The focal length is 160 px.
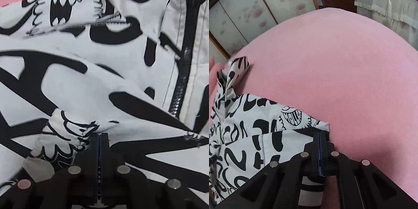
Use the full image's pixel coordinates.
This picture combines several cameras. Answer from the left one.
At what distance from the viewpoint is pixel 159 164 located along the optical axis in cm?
12.8

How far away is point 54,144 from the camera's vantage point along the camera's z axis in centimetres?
13.3

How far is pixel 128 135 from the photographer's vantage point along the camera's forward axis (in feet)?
0.447

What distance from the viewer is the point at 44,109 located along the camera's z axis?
0.141m

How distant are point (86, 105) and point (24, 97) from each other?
0.203ft

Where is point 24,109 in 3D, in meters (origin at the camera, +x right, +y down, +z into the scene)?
(-0.075, 0.005, 0.140)

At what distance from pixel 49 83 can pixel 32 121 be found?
0.039 metres

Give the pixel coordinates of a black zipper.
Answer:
(183, 67)

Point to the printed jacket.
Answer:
(52,77)

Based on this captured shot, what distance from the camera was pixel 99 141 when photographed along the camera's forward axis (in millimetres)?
116

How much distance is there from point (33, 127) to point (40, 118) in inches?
0.44

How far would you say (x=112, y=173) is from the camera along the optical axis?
0.089 metres

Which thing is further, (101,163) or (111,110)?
(111,110)

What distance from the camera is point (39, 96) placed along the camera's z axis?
143 millimetres

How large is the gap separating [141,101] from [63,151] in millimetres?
83

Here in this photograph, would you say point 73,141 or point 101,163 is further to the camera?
point 73,141

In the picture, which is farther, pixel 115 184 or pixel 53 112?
pixel 53 112

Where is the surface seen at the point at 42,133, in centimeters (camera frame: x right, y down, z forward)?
(-5.5, 2.6, 13.5)

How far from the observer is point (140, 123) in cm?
13.8
